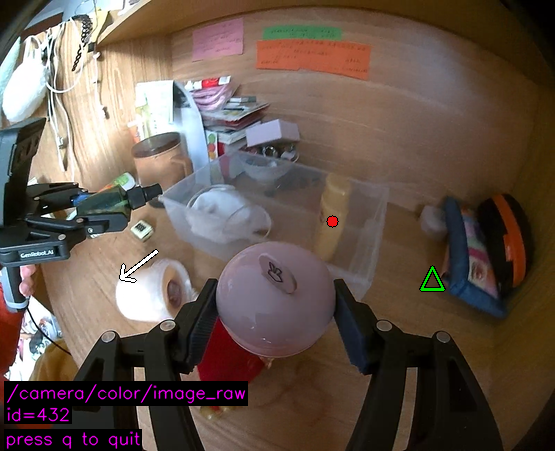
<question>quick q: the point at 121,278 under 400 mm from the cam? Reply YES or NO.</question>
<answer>YES</answer>
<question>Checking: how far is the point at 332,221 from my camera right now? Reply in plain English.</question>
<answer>From where the picture was taken, the point at 332,221 is about 222 mm away.</answer>
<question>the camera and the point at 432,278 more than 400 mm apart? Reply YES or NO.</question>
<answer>NO</answer>
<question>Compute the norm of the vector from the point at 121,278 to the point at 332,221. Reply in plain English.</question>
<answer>distance from the point at 121,278 to the point at 332,221 is roughly 231 mm</answer>
